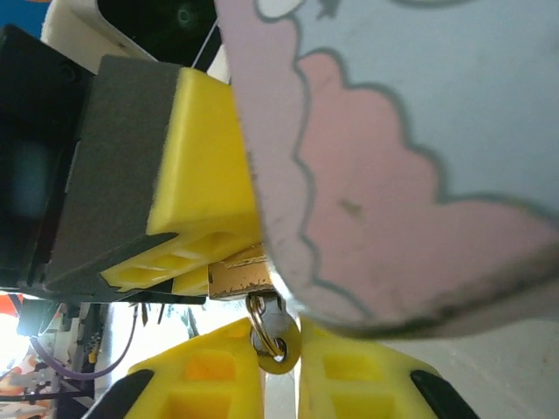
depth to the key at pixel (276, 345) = 8.1 cm
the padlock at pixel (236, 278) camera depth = 8.2 cm
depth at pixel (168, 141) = 6.4 cm
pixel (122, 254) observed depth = 6.6 cm
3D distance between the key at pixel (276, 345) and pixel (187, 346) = 2.1 cm
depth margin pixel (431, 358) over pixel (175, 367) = 5.2 cm
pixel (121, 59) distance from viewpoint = 8.0 cm
